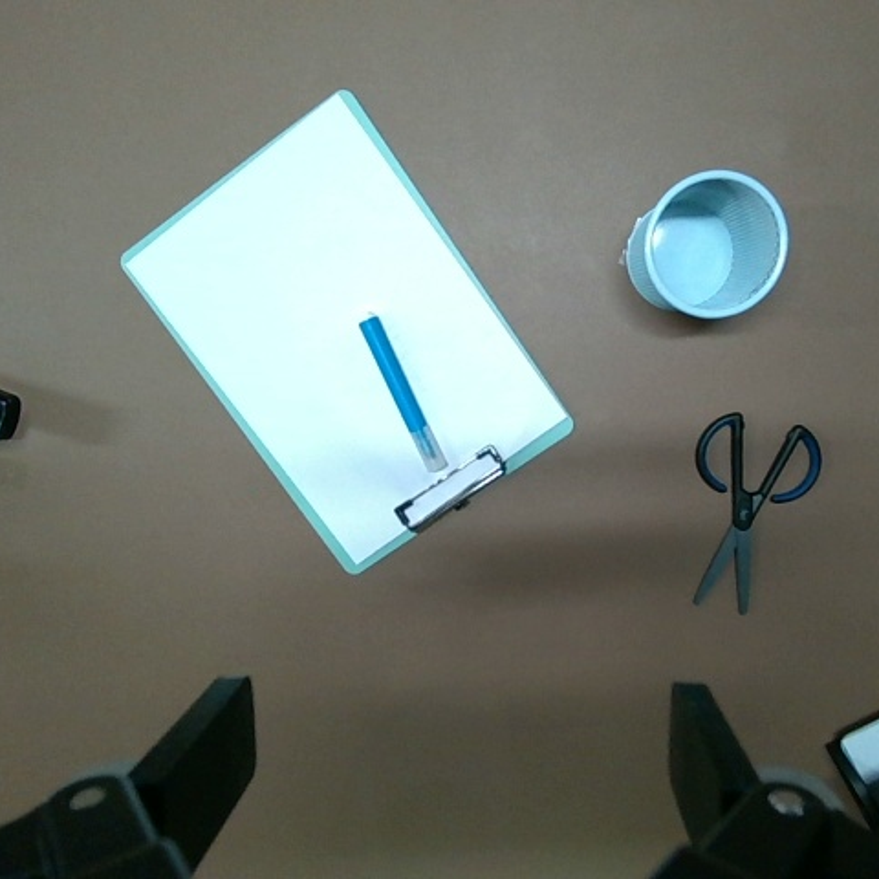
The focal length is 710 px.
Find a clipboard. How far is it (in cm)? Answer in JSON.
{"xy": [337, 330], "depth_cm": 55.2}
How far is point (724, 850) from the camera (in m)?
0.093
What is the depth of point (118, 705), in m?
0.607
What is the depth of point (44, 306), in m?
0.556
